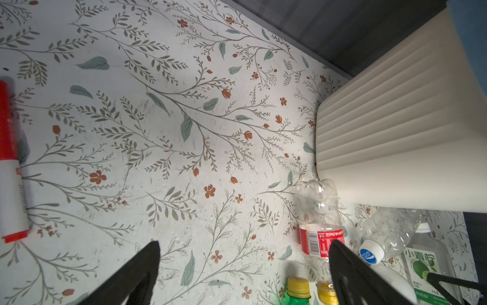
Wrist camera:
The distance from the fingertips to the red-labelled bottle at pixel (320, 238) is 0.186 m.
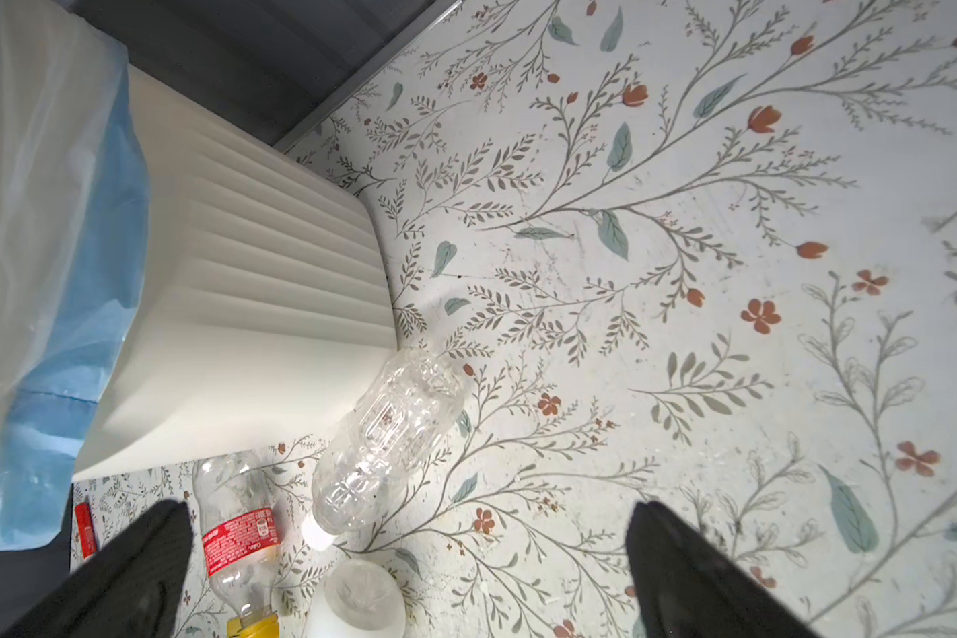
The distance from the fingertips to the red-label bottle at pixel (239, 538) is 0.366 m.
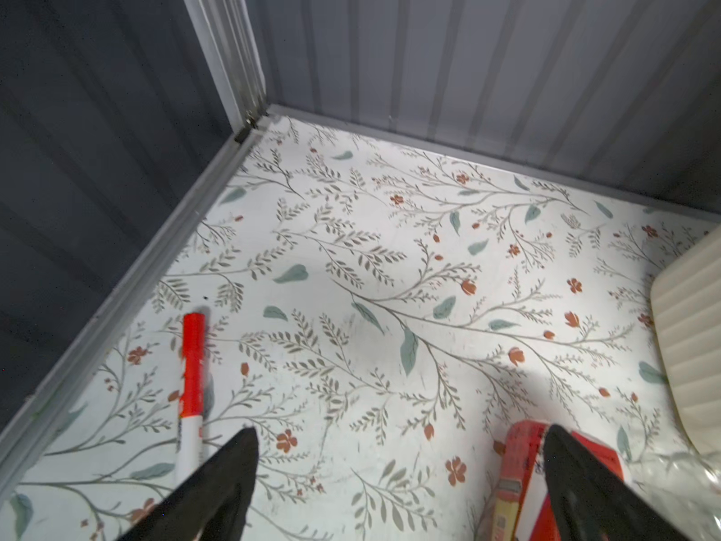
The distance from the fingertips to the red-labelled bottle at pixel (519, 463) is 0.142 m.
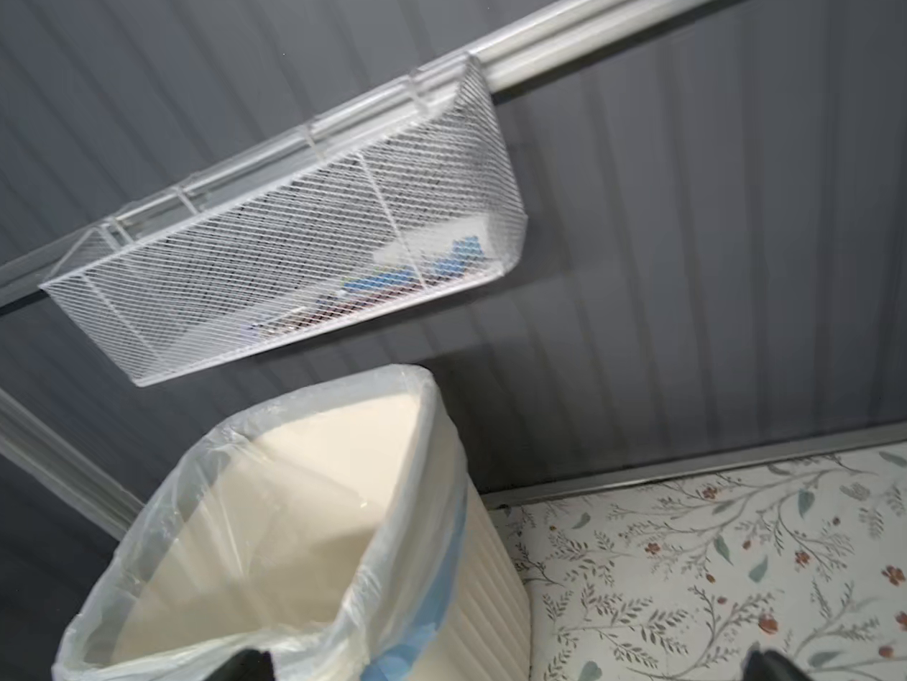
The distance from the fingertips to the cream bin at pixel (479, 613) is 0.303 m.
